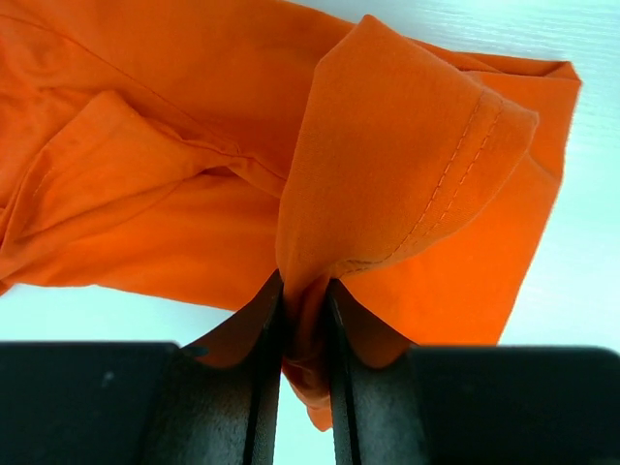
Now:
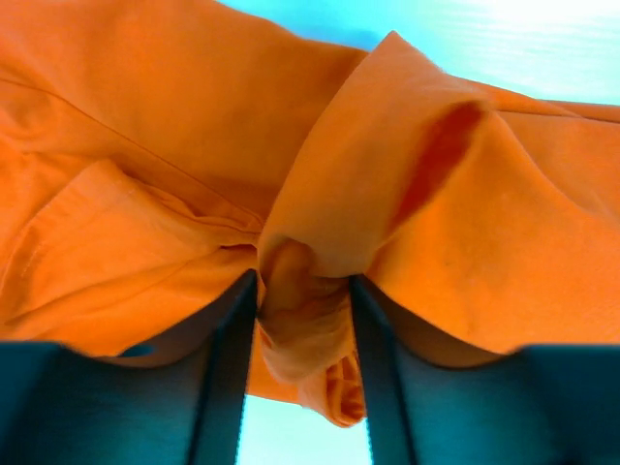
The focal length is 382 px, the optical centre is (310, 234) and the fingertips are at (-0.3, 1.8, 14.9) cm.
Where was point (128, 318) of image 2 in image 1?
[124, 239]
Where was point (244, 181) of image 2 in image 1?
[223, 113]
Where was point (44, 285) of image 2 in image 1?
[51, 208]
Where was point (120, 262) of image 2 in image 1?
[120, 185]
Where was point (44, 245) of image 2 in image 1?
[53, 170]
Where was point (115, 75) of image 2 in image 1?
[119, 23]
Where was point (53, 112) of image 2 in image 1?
[67, 53]
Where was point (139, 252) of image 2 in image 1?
[137, 175]
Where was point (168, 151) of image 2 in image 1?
[162, 87]
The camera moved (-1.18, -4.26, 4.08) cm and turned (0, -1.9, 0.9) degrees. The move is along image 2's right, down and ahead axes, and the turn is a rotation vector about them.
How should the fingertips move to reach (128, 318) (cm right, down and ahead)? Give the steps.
In image 1: (124, 239)
Lens distortion: small
With the camera's turn undone = (124, 239) rotated by (0, 1.9, -0.9) degrees = (140, 242)
Parallax in y = 242 - 318 = -76 px
Pixels from centre = 242 - 234 = 8 px
Depth = (focal length × move down - pixels from centre × move ahead) / parallax = (382 × (-4.26) - 8 × 4.08) / (-76) = (-1627.32 - 32.64) / (-76) = -1659.96 / (-76) = 21.8 cm
Right of the camera = (x - centre x) × depth / focal length = (128 - 310) × 21.8 / 382 = -10.4 cm
Down from the camera = (y - centre y) × depth / focal length = (318 - 234) × 21.8 / 382 = 4.8 cm
From the fingertips = (right, down, depth) - fingertips = (-10.4, 4.8, 21.8) - (-0.3, 1.8, 14.9) = (-10.1, 3.0, 6.9) cm
Between the fingers? no
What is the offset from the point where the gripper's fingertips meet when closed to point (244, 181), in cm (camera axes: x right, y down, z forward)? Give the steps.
In image 1: (223, 113)
Lens distortion: small
With the camera's turn undone = (223, 113) rotated by (0, 1.9, -0.9) degrees = (234, 115)
Parallax in y = 115 - 181 = -66 px
Pixels from centre = 115 - 234 = -119 px
Depth = (focal length × move down - pixels from centre × move ahead) / parallax = (382 × (-4.26) - (-119) × 4.08) / (-66) = (-1627.32 - (-485.52)) / (-66) = -1141.8 / (-66) = 17.3 cm
Right of the camera = (x - centre x) × depth / focal length = (244 - 310) × 17.3 / 382 = -3.0 cm
Down from the camera = (y - centre y) × depth / focal length = (181 - 234) × 17.3 / 382 = -2.4 cm
From the fingertips = (right, down, depth) - fingertips = (-3.0, -2.4, 17.3) - (-0.3, 1.8, 14.9) = (-2.7, -4.2, 2.4) cm
Between the fingers? no
